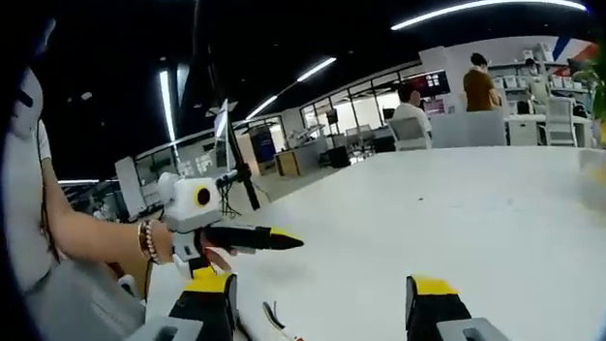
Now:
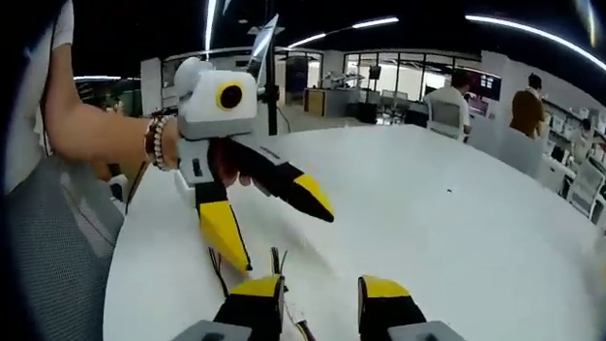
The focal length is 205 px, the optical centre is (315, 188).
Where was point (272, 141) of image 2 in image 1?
[257, 215]
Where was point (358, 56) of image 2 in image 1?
[313, 106]
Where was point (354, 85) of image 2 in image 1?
[319, 135]
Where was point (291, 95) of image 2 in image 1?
[264, 164]
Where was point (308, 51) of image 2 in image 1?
[266, 118]
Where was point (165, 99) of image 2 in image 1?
[146, 196]
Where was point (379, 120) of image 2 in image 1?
[353, 159]
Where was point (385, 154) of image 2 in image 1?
[361, 192]
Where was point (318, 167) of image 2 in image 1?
[304, 226]
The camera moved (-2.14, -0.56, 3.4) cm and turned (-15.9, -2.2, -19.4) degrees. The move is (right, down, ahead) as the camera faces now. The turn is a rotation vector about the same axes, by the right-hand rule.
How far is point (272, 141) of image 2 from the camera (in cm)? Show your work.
Match in image 1: (257, 215)
Lens distortion: small
Without the rotation = (257, 215) rotated by (15.9, 2.2, 19.4) degrees = (268, 139)
Parallax in x = 268 − 272 = -4 px, too small to triangulate
Depth by eye ≈ 59.2 cm
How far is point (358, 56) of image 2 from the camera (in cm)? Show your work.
Match in image 1: (313, 106)
Lens distortion: too large to triangulate
Depth by eye ≈ 516.1 cm
